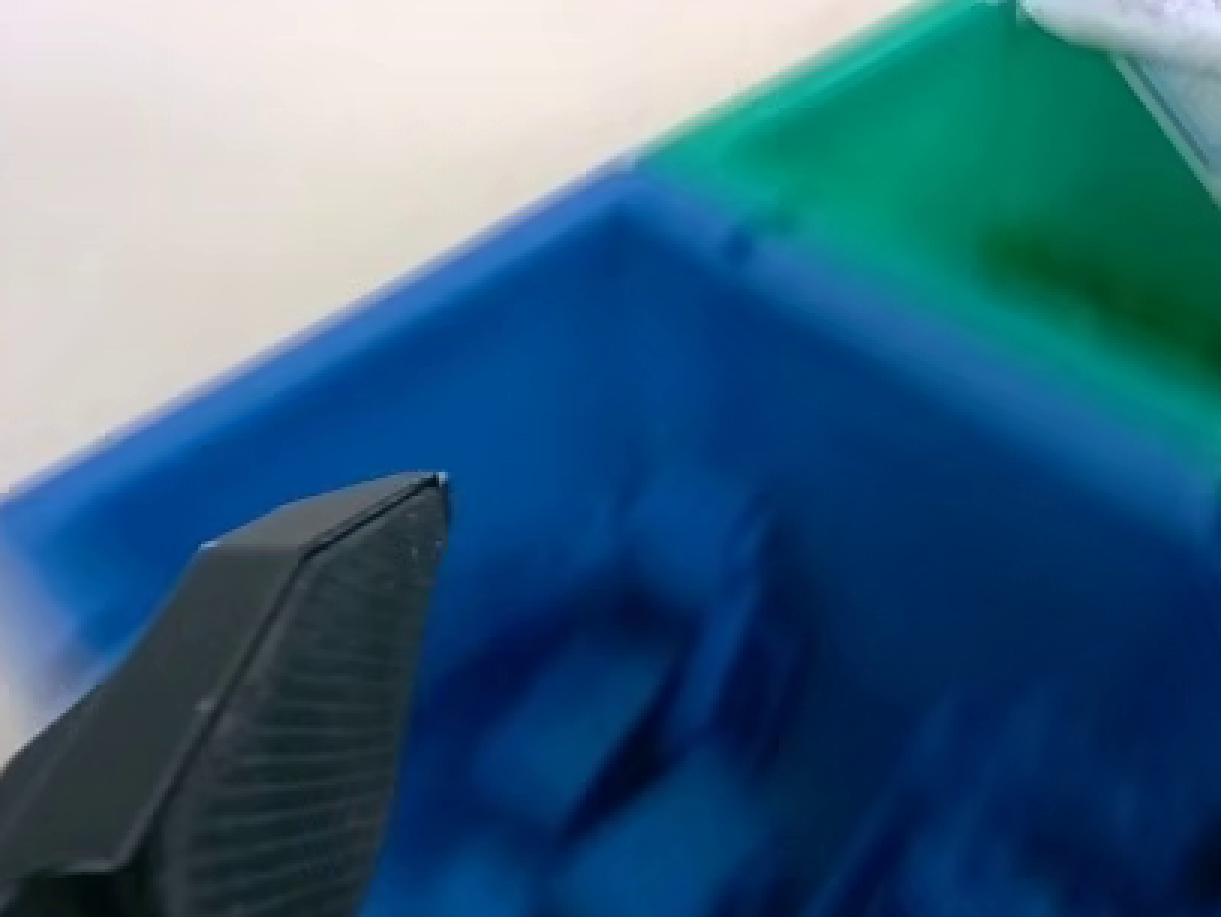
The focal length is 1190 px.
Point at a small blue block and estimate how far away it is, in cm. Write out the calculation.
Pixel: (554, 747)
Edges: (505, 810), (635, 645)
Apparent size = √((635 - 505)² + (810 - 645)²) = 210 px
Physical size ≈ 3.4 cm
Distance = focal length · physical size / apparent size = 1190 · 3.4 / 210 = 19.3 cm
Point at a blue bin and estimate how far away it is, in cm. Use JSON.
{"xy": [870, 798], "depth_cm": 17.9}
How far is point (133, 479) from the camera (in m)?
0.156
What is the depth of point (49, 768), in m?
0.061
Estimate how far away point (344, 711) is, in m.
0.077
